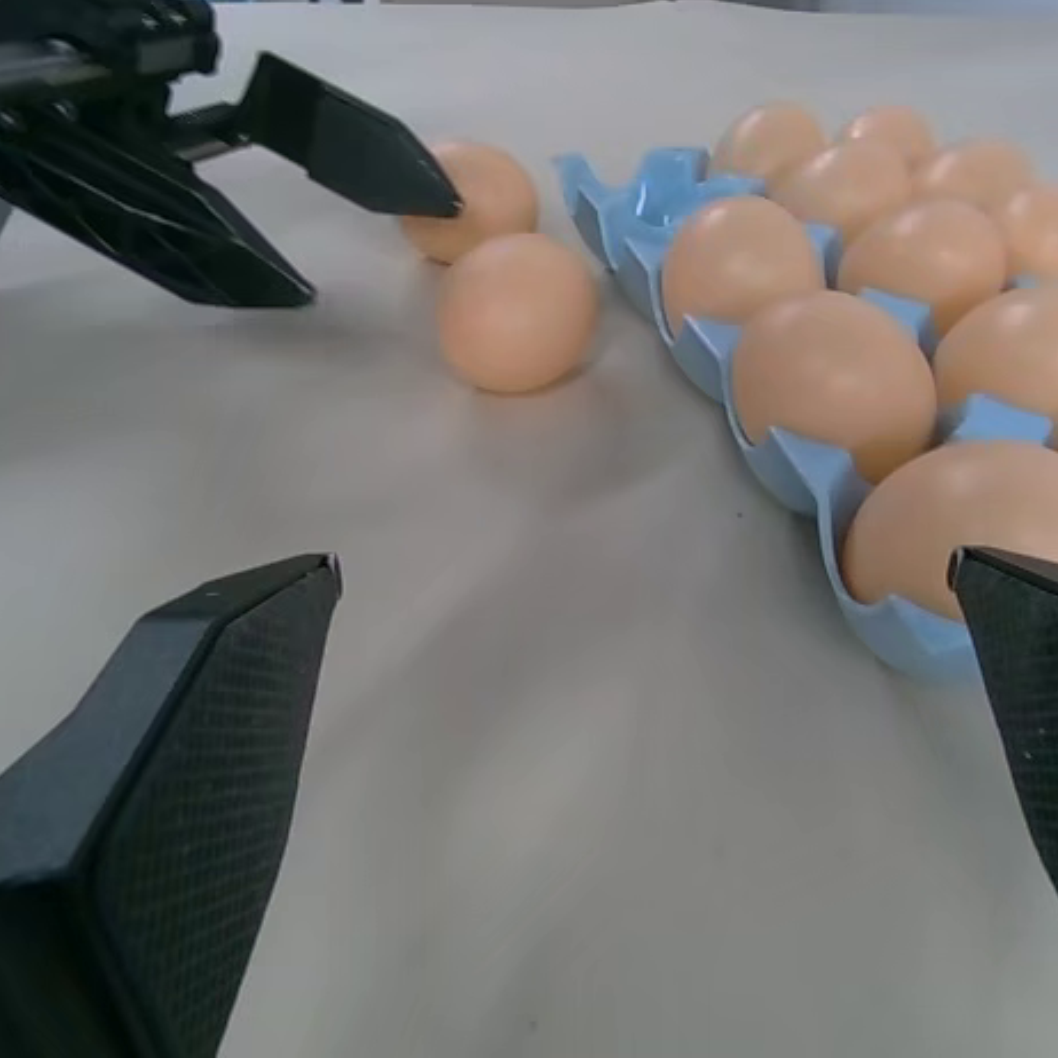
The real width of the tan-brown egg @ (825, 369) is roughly 5 cm.
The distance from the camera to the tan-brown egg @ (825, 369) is 19 cm.
